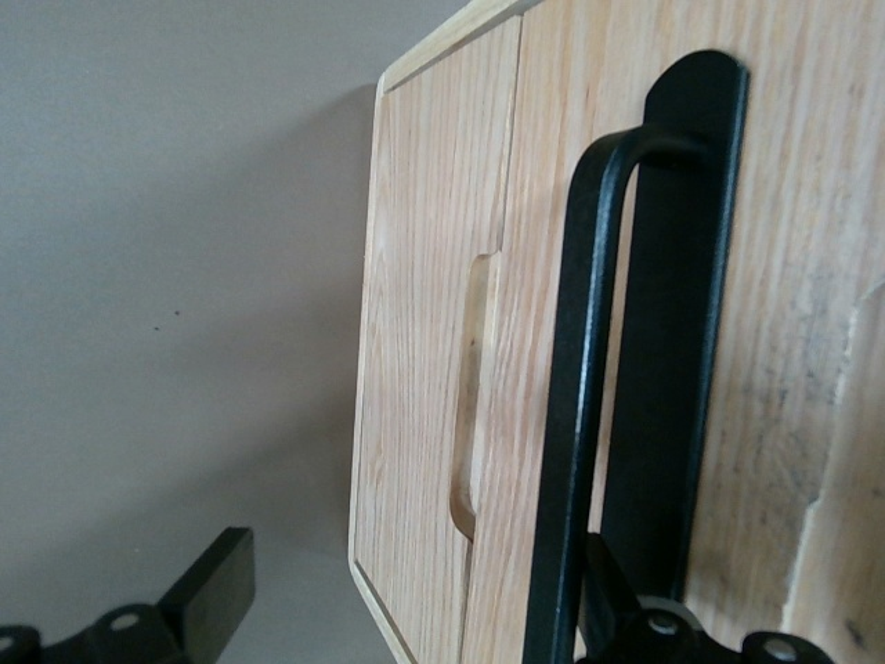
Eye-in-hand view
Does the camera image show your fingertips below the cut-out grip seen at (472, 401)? yes
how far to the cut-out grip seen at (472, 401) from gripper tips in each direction right 0.024 m; up 0.014 m; forward 0.070 m
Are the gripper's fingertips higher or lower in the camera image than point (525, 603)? higher
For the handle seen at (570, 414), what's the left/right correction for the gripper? right 0.040 m
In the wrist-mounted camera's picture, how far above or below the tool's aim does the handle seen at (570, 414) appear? up 0.041 m
